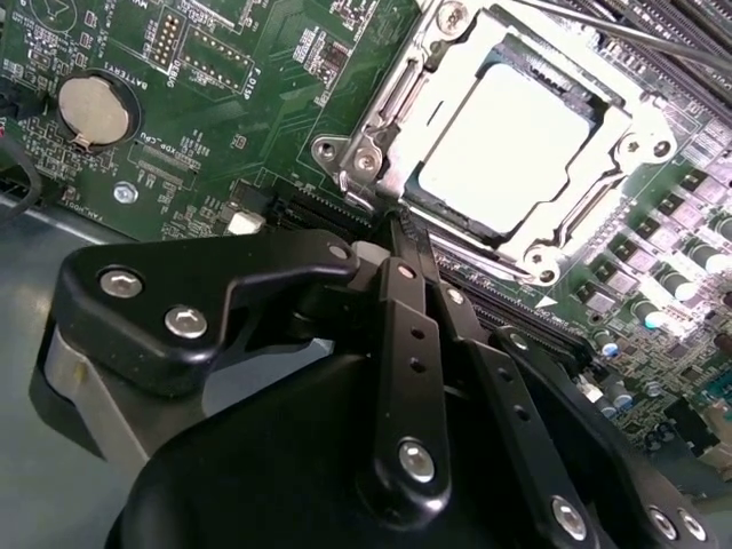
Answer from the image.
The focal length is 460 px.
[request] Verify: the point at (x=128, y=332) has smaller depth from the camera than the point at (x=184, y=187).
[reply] Yes.
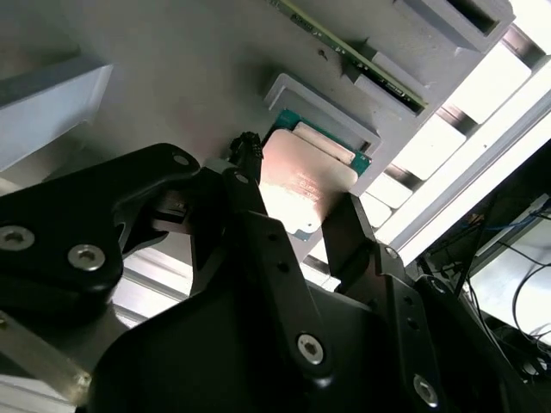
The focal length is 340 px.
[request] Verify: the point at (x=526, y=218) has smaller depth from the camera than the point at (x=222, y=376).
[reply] No.
